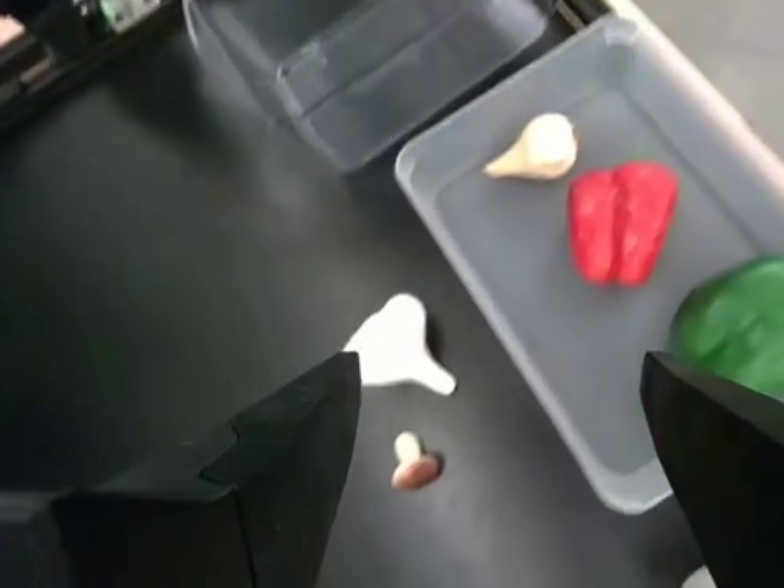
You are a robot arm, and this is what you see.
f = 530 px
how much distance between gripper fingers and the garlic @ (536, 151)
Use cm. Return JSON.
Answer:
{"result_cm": 28.1}
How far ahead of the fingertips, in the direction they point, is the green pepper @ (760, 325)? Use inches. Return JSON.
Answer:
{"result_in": 6.2}
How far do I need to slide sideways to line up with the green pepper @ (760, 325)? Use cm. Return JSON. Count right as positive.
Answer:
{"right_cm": 14.4}
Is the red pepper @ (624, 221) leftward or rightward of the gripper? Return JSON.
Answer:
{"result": "right"}
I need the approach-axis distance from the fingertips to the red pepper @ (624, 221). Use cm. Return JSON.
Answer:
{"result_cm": 21.5}
